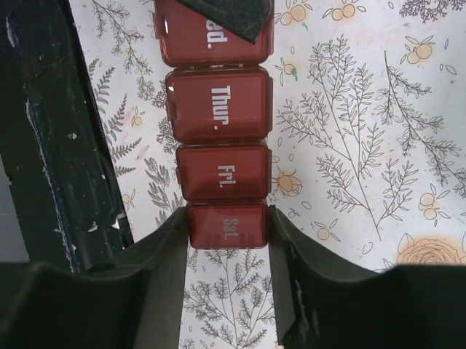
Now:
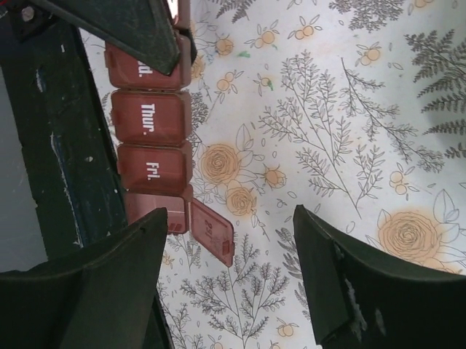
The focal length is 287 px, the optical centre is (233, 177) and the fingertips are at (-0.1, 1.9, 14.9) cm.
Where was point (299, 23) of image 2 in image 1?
[339, 0]
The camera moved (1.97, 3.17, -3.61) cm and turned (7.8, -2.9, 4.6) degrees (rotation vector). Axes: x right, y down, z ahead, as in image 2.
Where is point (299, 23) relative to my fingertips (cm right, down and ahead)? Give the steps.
Same point in image 1: (339, 0)
Lens distortion: small
With the camera's turn undone = (339, 0) rotated by (-7.8, 2.9, -4.6) degrees = (335, 40)
Shift in x = 335 - 299 = 36 px
Pixels from centre = 335 - 233 = 102 px
Depth = (focal length * move right - pixels from centre * move ahead) / shift = (287 * 1.97 - 102 * (-3.61)) / 36 = (565.39 - (-368.22)) / 36 = 933.61 / 36 = 25.9 cm
Right of the camera ~ 6.1 cm
Down from the camera ~ -14.1 cm
From the fingertips = (right, down, depth) - fingertips = (6.1, -14.1, 25.9) - (-0.1, 1.9, 14.9) = (6.2, -16.0, 11.0) cm
Would closing now pinch that exact spot? no
